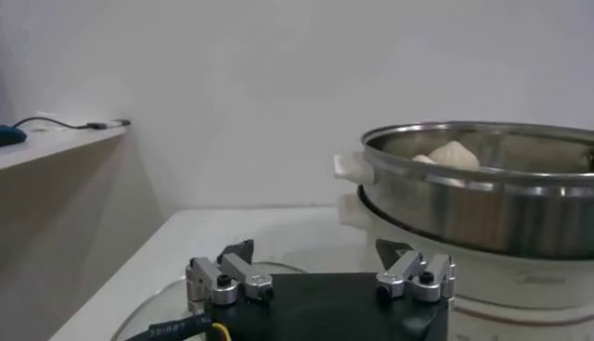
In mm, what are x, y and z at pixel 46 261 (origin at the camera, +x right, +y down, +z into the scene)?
(-674, 235, 803)

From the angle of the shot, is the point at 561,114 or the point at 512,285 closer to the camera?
the point at 512,285

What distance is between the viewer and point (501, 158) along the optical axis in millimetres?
454

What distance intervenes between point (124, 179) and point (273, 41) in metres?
0.477

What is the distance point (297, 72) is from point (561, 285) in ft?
1.789

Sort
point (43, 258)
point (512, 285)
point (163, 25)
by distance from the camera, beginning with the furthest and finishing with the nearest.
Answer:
point (43, 258)
point (163, 25)
point (512, 285)

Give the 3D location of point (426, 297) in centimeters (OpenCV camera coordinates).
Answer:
(6.5, 6.4, 15.6)

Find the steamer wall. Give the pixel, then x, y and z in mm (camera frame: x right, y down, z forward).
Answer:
(484, 218), at (154, 38, 254)

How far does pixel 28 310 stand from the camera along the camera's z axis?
853 millimetres

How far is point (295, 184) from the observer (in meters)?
0.720

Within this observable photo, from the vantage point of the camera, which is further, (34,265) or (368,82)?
(34,265)

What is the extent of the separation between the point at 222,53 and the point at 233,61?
0.028m

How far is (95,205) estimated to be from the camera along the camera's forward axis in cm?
75.2

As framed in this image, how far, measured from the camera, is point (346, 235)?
0.594 meters

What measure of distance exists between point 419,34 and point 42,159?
896mm

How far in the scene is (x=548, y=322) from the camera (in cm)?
26.9

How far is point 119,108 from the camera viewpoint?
68.3 centimetres

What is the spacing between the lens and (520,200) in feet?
0.780
